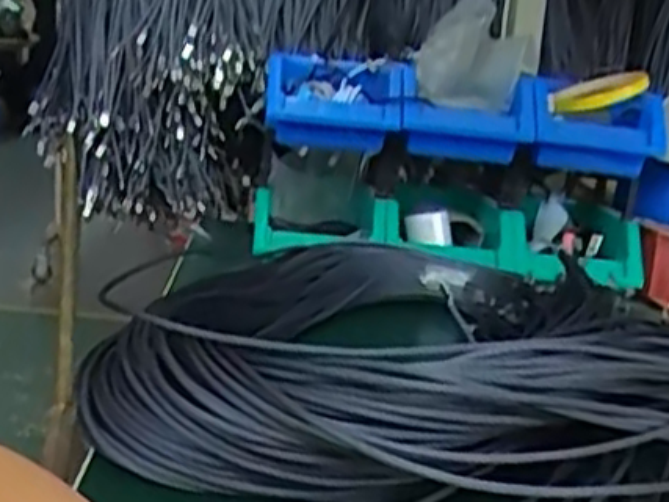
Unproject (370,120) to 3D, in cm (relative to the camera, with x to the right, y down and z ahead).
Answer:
(3.6, -13.0, 94.9)

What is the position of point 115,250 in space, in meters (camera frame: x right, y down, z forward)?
(-0.314, -0.001, 1.359)

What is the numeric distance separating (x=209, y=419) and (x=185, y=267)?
524 millimetres

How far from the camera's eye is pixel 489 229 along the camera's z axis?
3.255 feet

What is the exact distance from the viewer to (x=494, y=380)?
44.7 cm

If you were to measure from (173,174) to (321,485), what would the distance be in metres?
0.896

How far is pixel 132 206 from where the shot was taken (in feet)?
4.370

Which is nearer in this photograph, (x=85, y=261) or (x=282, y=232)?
(x=282, y=232)

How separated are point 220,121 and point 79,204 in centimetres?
26.0

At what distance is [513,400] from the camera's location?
0.439 metres

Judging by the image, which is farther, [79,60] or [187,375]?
[79,60]

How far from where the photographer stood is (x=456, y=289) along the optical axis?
0.852 metres

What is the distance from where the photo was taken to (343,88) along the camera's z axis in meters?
0.936

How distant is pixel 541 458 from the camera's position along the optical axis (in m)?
0.423

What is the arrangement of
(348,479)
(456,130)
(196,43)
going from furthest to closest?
(196,43), (456,130), (348,479)

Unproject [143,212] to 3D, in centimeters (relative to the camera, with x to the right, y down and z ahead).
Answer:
(-26.8, -5.4, 132.9)

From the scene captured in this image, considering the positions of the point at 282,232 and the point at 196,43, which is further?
the point at 196,43

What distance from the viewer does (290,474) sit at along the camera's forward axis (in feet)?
1.480

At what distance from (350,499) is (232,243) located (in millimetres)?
623

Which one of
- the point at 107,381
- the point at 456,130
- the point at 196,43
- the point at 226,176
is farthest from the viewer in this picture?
the point at 226,176

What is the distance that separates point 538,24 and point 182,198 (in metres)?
0.555

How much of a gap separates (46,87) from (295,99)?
762mm

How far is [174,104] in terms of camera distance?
4.115ft
